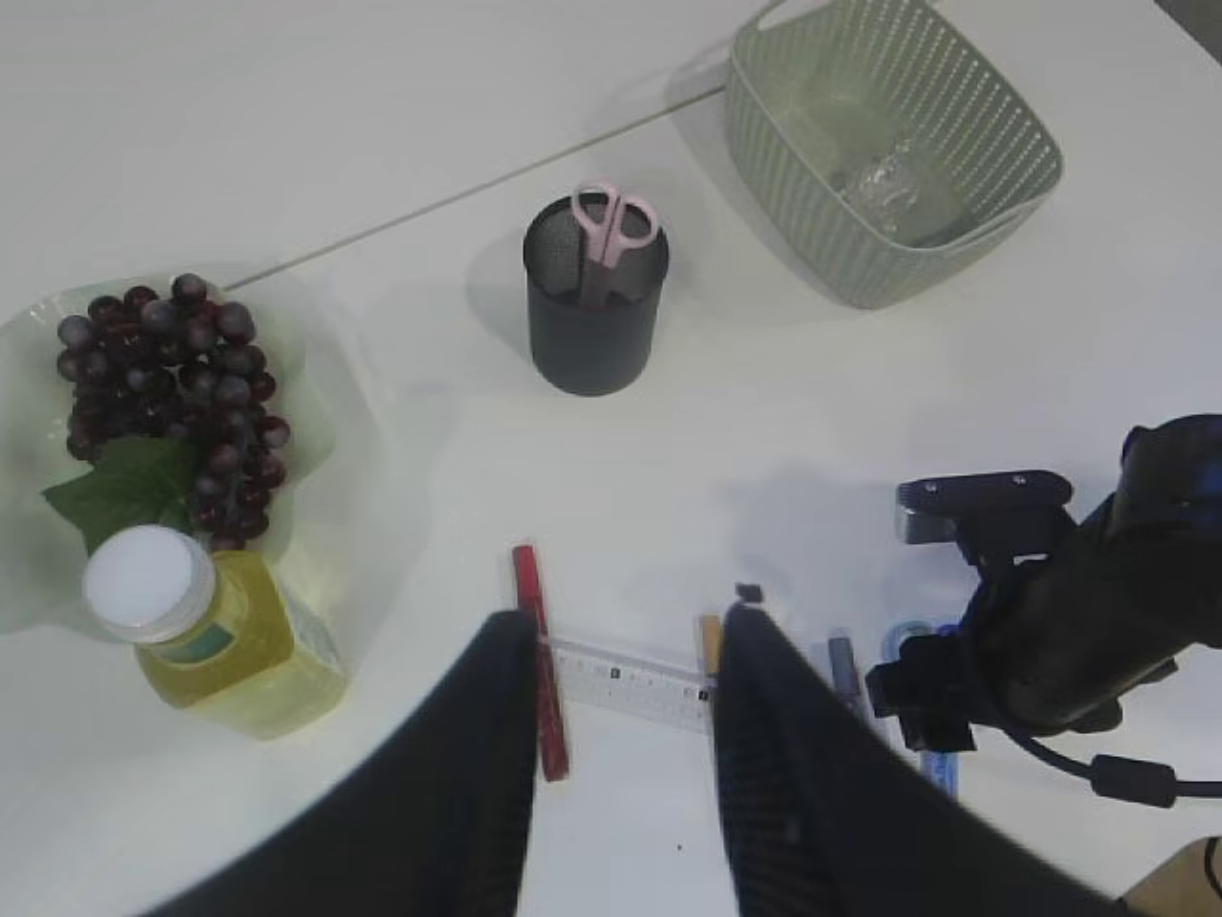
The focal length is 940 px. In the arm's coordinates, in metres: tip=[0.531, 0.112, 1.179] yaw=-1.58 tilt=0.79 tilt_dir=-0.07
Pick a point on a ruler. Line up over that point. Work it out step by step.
Ruler: pixel (642, 688)
Where the gripper would land: (569, 812)
Error right in the image ≈ 0.038 m
Error up in the image ≈ 0.063 m
Image right, in the arm's axes = (cos(yaw), sin(yaw)) = (cos(-1.58), sin(-1.58)) = (-0.009, -1.000)
Image up, in the arm's axes = (-sin(yaw), cos(yaw)) = (1.000, -0.009)
Move = error right * image right + error up * image up = 0.038 * (-0.009, -1.000) + 0.063 * (1.000, -0.009) = (0.063, -0.039) m
Target = tip + move = (0.531, 0.112) + (0.063, -0.039) = (0.594, 0.073) m
Length of the move = sqrt(0.063^2 + (-0.039)^2) = 0.074 m
Lined up before the move (within 0.02 m)? 0.074 >= 0.02, so no
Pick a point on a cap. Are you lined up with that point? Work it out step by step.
Cap: pixel (149, 577)
Where the gripper would land: (569, 812)
Error right in the image ≈ -0.156 m
Error up in the image ≈ 0.070 m
Image right, in the arm's axes = (cos(yaw), sin(yaw)) = (cos(-1.58), sin(-1.58)) = (-0.009, -1.000)
Image up, in the arm's axes = (-sin(yaw), cos(yaw)) = (1.000, -0.009)
Move = error right * image right + error up * image up = -0.156 * (-0.009, -1.000) + 0.070 * (1.000, -0.009) = (0.071, 0.155) m
Target = tip + move = (0.531, 0.112) + (0.071, 0.155) = (0.602, 0.267) m
Length of the move = sqrt(0.071^2 + 0.155^2) = 0.170 m
Lined up (within 0.02 m)? 0.170 >= 0.02, so no
